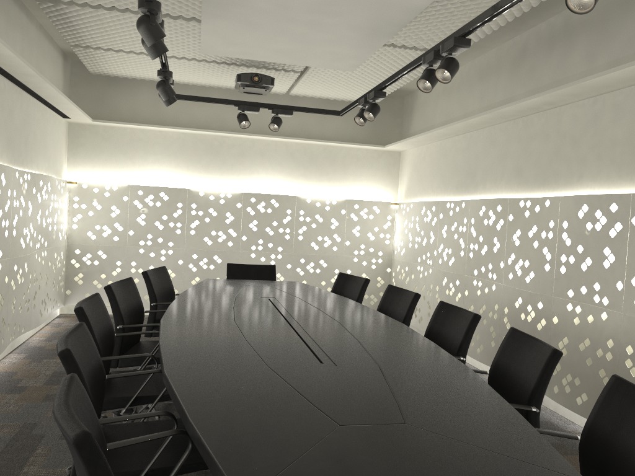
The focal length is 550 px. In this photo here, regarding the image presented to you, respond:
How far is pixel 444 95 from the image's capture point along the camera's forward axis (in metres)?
5.48

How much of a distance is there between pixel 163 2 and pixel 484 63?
270cm

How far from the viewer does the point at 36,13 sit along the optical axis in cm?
437

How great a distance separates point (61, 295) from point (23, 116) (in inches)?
81.2

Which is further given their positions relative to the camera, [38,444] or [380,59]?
[380,59]

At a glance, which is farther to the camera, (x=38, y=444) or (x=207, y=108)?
(x=207, y=108)

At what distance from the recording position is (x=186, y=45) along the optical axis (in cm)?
440

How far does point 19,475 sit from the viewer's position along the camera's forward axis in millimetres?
2359

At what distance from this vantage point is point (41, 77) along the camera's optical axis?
3.76m

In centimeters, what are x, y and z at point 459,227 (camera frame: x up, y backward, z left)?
(10, -489, -126)

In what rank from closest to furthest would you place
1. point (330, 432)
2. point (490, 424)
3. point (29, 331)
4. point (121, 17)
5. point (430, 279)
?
point (330, 432) → point (490, 424) → point (121, 17) → point (29, 331) → point (430, 279)

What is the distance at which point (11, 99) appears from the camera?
4003 millimetres

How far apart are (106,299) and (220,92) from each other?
2558 mm

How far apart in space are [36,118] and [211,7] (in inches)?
109

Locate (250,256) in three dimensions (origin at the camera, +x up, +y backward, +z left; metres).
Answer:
(-0.21, -6.12, 0.75)

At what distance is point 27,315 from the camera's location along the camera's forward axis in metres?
4.47

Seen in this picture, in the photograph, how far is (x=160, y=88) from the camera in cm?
350

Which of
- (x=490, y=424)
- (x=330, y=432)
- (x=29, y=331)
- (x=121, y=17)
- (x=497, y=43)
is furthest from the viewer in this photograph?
(x=29, y=331)

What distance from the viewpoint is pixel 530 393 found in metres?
2.00

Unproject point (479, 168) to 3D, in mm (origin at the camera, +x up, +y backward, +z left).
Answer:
(594, -4720, -1392)

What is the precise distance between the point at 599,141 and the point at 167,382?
2.90 m

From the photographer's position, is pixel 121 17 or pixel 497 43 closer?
pixel 121 17

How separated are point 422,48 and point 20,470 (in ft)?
12.2
